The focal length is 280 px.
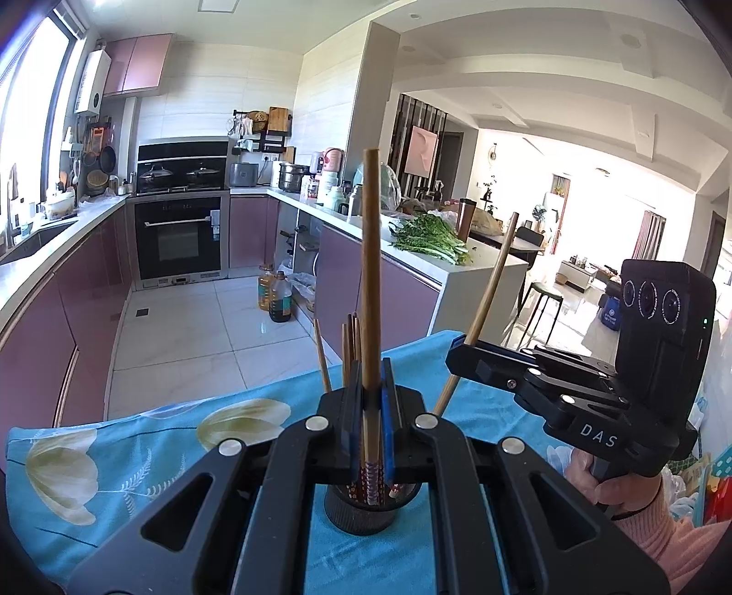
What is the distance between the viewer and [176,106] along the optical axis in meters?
1.63

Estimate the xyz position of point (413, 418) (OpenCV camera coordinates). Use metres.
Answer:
(0.013, 0.037, 0.079)

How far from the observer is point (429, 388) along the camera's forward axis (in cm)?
44.2

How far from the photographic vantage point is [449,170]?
4142 mm

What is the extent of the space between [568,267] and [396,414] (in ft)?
15.90

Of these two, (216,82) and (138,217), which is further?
(216,82)

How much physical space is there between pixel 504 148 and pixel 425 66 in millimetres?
2710

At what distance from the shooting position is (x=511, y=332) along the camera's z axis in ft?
7.76

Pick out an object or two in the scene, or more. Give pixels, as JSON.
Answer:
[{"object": "slanted chopstick", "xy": [492, 288]}, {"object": "near-upright chopstick", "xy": [372, 274]}, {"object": "dark mesh holder", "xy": [361, 517]}]

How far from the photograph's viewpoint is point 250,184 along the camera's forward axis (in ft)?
6.78

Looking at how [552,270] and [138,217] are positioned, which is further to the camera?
[552,270]

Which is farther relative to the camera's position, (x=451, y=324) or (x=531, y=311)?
(x=531, y=311)

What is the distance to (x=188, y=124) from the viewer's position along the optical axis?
5.841ft

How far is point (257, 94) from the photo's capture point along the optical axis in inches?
79.48

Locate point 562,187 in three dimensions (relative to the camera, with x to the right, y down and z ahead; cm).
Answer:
(372.7, -209.6, 419.7)

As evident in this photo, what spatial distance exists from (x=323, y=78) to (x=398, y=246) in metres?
1.88

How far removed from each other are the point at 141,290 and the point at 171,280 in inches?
11.65
